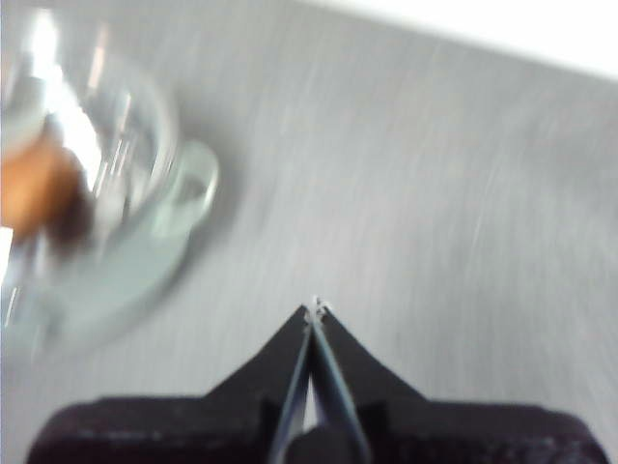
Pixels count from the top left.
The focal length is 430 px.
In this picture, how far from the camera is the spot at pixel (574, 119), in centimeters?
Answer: 65.9cm
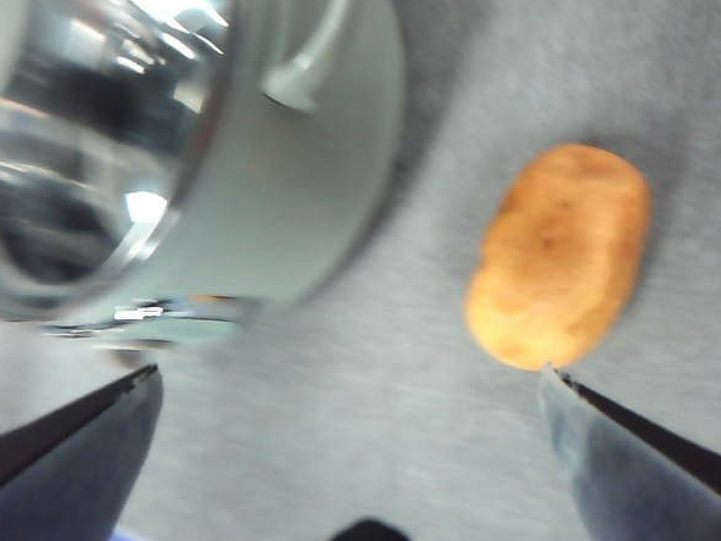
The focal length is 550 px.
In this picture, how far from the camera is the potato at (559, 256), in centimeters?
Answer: 20.6cm
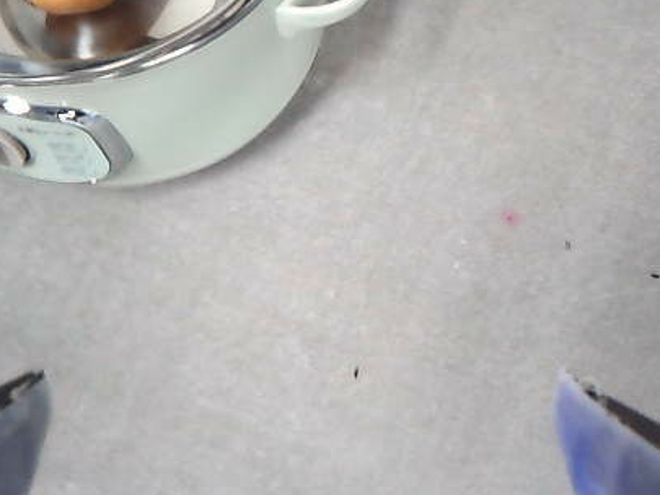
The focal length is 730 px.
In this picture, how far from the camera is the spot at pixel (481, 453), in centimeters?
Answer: 41.0cm
